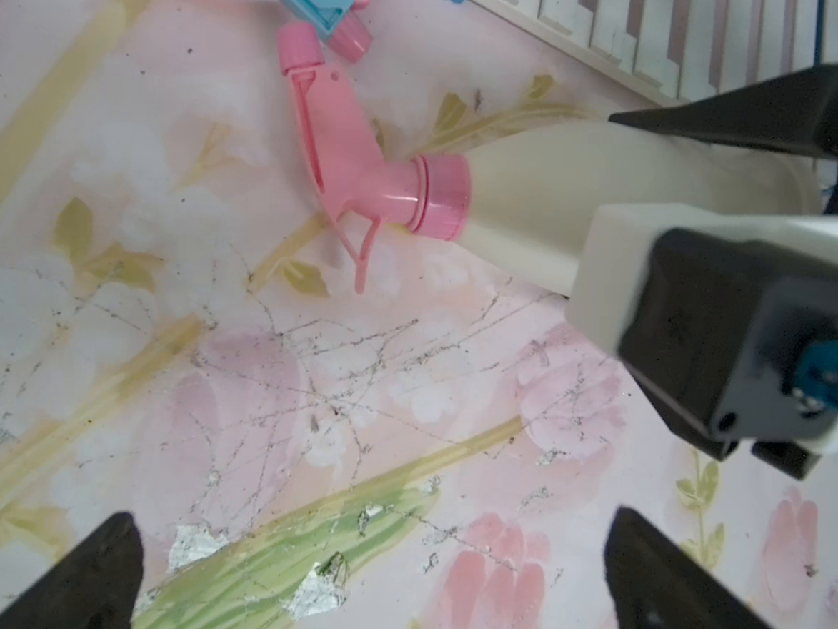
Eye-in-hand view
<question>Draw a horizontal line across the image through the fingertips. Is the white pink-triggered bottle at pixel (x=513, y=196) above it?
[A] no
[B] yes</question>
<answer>B</answer>
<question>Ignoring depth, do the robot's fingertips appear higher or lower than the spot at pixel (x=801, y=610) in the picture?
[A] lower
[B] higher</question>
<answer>B</answer>
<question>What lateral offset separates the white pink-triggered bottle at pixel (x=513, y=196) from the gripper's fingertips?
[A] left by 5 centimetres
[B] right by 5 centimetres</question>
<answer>B</answer>
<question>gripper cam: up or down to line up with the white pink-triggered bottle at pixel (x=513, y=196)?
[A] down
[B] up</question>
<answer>B</answer>
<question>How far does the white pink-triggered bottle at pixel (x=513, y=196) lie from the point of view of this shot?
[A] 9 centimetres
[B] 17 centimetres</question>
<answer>B</answer>
